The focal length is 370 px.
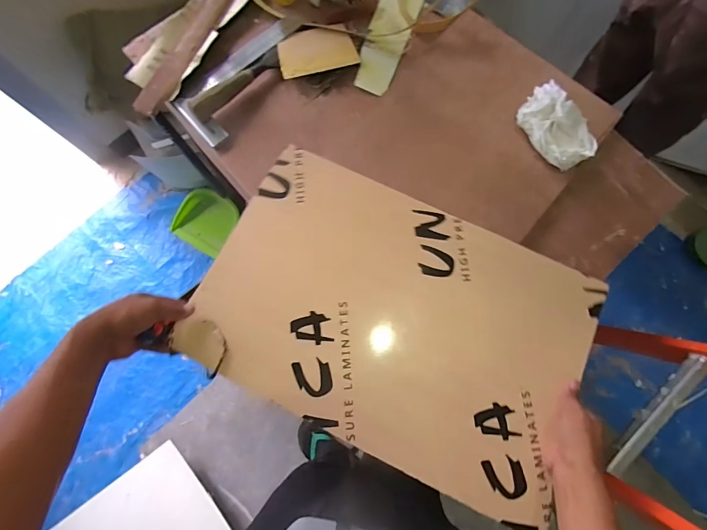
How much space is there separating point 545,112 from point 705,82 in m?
0.414

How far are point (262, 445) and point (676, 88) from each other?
152.0cm

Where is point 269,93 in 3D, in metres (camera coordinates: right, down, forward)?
(-0.157, -0.323, 0.706)

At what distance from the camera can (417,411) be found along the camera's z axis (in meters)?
0.538

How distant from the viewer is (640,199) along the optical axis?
26.50 inches

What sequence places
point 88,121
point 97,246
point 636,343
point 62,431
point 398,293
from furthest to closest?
1. point 97,246
2. point 88,121
3. point 636,343
4. point 398,293
5. point 62,431

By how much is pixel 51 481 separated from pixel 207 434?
106.2 centimetres

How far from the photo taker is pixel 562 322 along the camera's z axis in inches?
22.31

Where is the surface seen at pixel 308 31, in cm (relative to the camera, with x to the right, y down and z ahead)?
(-8.9, -46.1, 73.8)

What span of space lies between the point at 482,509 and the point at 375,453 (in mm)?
155

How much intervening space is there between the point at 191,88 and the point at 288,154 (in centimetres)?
24.2

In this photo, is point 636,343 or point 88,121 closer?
point 636,343

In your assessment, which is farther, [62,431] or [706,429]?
[706,429]

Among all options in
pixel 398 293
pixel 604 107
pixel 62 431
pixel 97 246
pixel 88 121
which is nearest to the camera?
pixel 62 431

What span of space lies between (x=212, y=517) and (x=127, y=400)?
479mm

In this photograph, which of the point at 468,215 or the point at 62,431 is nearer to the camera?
the point at 62,431

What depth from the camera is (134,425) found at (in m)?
1.274

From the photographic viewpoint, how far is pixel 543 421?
1.737 feet

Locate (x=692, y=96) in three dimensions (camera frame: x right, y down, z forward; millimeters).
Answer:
(733, -365, 809)

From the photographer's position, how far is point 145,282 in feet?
4.520

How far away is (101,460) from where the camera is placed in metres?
1.277

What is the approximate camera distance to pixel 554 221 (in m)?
0.656

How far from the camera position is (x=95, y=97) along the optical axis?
3.582 ft
